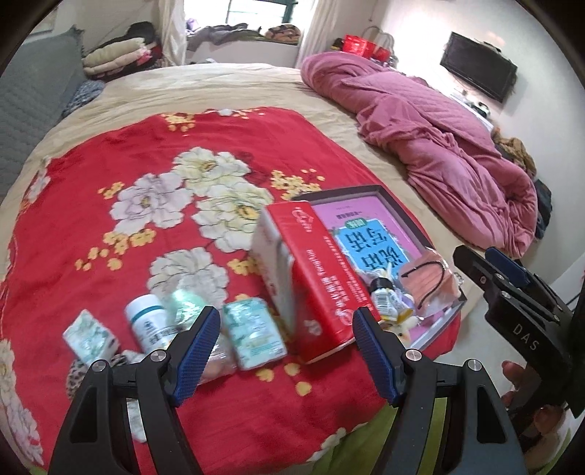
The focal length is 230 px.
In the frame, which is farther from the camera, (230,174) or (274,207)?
(230,174)

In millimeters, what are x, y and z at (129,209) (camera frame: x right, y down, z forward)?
(-282, -72, 324)

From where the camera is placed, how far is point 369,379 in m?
0.238

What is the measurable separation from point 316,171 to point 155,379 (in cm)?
48.2

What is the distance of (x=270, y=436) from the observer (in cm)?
17.8

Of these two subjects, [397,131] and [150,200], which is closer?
[150,200]

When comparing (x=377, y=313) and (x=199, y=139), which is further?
(x=199, y=139)

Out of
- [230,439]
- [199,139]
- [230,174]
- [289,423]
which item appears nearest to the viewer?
[230,439]

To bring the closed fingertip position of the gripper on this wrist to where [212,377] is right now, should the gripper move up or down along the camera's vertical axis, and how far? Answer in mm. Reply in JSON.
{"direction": "down", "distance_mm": 88}

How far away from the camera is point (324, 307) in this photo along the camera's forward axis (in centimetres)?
20.4

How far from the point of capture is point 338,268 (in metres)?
0.235

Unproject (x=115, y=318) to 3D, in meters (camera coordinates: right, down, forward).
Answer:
(-0.219, 0.086, 0.214)

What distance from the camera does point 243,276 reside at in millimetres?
293

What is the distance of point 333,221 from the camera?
387 millimetres

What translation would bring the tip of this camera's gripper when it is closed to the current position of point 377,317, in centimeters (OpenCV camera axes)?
(9.3, 3.6, 8.6)

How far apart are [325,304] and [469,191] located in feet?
1.817

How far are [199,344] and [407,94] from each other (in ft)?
3.382

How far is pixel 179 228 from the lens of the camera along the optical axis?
0.312 m

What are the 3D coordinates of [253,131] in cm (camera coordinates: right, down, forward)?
(-9.1, -30.6, 52.3)

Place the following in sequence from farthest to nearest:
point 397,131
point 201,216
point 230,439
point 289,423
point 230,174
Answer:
point 397,131 → point 230,174 → point 201,216 → point 289,423 → point 230,439

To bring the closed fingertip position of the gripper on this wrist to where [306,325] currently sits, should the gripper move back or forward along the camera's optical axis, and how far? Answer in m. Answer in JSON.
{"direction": "forward", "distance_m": 0.086}

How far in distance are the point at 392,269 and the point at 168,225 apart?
368 millimetres

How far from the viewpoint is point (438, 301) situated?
11.22 inches

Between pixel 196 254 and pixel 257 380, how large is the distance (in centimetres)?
18.0

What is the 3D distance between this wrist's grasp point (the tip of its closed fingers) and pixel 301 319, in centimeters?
10.0

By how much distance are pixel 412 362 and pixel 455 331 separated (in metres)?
0.384

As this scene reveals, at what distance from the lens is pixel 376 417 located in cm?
23.9
